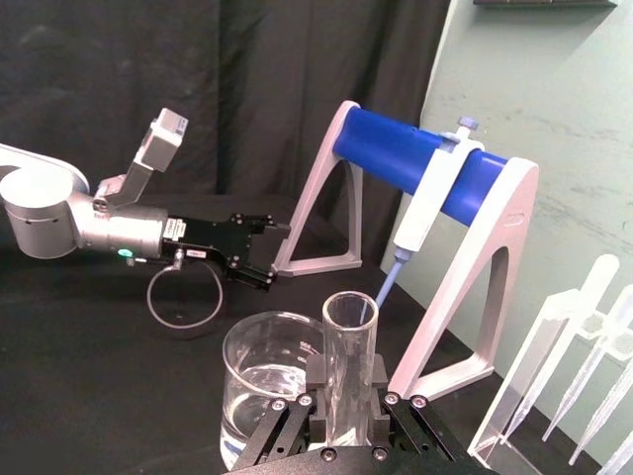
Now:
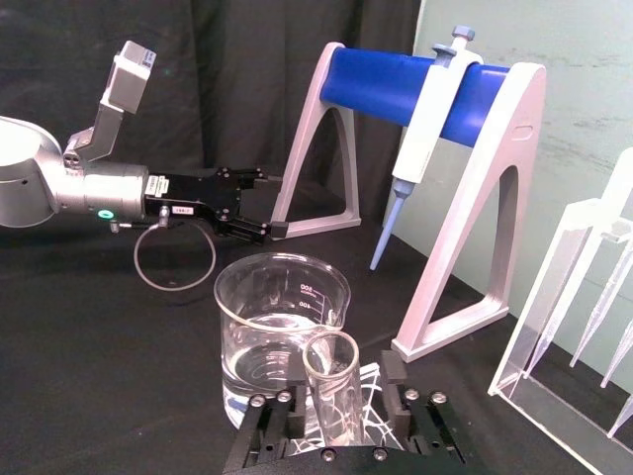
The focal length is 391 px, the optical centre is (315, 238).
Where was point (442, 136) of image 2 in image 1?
[442, 210]
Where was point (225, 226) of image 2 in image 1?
[234, 272]
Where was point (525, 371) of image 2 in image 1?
[503, 436]
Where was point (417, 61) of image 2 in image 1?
[425, 136]
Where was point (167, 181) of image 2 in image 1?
[184, 225]
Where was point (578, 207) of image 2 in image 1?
[557, 298]
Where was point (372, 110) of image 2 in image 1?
[380, 172]
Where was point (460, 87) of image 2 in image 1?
[461, 170]
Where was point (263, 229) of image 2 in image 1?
[269, 277]
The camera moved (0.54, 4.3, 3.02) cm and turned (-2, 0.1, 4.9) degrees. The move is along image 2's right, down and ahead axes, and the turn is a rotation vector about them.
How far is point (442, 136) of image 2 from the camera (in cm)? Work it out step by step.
In image 1: (442, 210)
Lens distortion: small
With the camera's turn undone = (442, 210) rotated by (2, -0.1, -4.9) degrees = (438, 186)
Shift in y = 186 − 136 = 50 px
Pixels from centre = 186 − 238 = -52 px
Depth = (focal length × move down − pixels from centre × move ahead) / shift = (391 × 4.3 − (-52) × 3.02) / 50 = (1681.3 − (-157.04)) / 50 = 1838.34 / 50 = 36.8 cm
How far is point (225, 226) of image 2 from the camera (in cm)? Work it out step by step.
In image 1: (234, 272)
Lens distortion: small
With the camera's turn undone = (234, 272) rotated by (2, -0.1, -4.9) degrees = (236, 265)
Shift in y = 265 − 226 = 39 px
Pixels from centre = 265 − 238 = 27 px
Depth = (focal length × move down − pixels from centre × move ahead) / shift = (391 × 4.3 − 27 × 3.02) / 39 = (1681.3 − 81.54) / 39 = 1599.76 / 39 = 41.0 cm
